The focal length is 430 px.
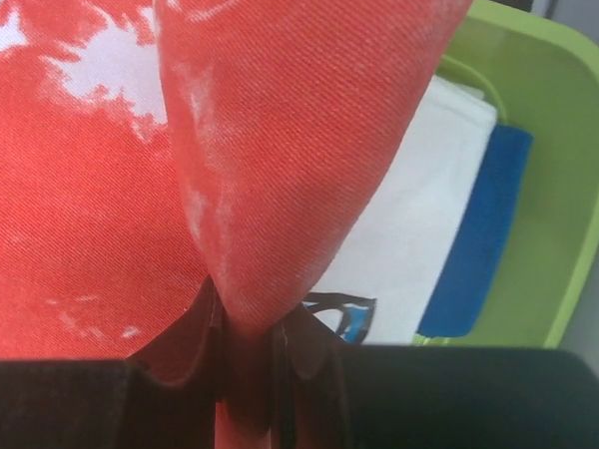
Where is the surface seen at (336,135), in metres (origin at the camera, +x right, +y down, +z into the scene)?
(0.008, -0.019, 0.096)

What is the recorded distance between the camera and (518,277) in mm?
282

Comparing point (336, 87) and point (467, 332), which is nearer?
point (336, 87)

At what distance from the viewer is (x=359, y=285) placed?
0.918 ft

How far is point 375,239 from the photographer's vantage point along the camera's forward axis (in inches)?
10.57

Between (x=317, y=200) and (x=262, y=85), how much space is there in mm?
29

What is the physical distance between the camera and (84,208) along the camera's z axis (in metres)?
0.158

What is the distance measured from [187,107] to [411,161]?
16.9cm

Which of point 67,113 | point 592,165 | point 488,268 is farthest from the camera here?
point 488,268

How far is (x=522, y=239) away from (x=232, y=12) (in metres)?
0.244

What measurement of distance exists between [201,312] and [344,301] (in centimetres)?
19.1

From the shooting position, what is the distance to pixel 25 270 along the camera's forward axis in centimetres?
15.9

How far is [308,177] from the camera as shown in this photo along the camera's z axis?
98mm

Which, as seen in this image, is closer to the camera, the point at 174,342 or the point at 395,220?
the point at 174,342

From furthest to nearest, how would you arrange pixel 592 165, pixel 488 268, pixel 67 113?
pixel 488 268 → pixel 592 165 → pixel 67 113

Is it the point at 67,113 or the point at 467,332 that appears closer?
the point at 67,113

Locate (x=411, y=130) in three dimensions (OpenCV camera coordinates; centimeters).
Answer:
(6.1, -5.2, 24.7)

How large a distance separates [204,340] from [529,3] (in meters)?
0.287

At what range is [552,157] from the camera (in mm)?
260

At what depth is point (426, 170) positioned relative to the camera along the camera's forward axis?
0.256 meters

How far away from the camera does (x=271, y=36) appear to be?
0.311 ft

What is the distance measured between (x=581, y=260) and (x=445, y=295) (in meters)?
0.077

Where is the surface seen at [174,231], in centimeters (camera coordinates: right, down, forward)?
(-4.8, 0.3, 16.2)
